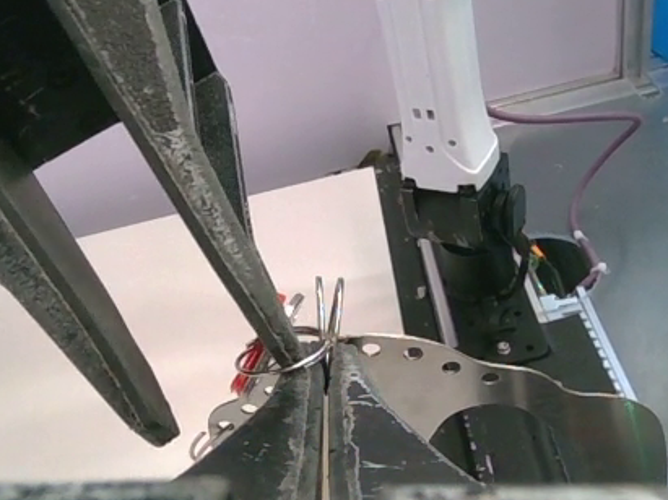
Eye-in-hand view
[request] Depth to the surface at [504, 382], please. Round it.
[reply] 16 cm.
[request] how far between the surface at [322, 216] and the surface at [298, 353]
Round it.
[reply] 67 cm.
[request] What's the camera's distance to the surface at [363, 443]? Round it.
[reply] 9 cm.
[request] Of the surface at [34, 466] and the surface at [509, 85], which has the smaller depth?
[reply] The surface at [34, 466].
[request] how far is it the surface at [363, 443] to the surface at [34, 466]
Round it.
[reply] 62 cm.
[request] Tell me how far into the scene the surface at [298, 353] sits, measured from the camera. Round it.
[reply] 13 cm.
